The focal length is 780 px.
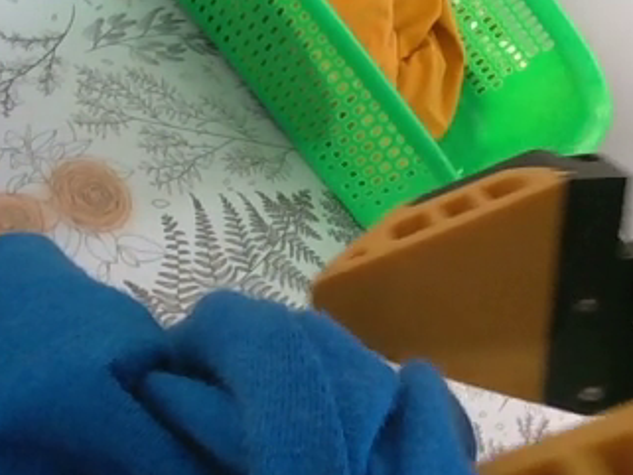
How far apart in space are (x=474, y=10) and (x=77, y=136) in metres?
0.339

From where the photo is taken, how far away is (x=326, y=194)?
471 mm

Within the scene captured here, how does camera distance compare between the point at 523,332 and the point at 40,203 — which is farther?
the point at 40,203

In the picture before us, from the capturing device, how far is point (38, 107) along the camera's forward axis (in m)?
0.372

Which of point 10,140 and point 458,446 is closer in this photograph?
point 458,446

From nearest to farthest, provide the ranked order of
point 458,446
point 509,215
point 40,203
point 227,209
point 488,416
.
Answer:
point 458,446 → point 509,215 → point 40,203 → point 227,209 → point 488,416

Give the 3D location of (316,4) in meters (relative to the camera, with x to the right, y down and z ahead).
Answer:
(0.000, -0.113, 0.376)

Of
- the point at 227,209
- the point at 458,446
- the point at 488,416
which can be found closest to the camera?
the point at 458,446

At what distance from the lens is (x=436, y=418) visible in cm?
8.1

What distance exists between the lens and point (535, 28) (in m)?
0.576

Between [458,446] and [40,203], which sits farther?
[40,203]

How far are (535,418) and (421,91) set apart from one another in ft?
0.767

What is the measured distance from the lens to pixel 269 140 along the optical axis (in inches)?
18.16

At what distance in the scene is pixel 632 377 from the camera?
186 millimetres

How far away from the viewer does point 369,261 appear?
0.170 meters

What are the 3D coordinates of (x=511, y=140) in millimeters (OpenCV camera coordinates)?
(149, -73, 585)

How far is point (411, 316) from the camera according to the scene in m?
0.176

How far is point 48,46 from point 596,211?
1.015ft

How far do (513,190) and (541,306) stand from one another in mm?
28

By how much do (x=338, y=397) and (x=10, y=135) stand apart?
0.317 metres

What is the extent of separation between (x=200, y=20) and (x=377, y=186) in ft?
0.459

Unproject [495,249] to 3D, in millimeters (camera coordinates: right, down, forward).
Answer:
(40, 3, 172)

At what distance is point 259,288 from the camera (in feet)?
1.333
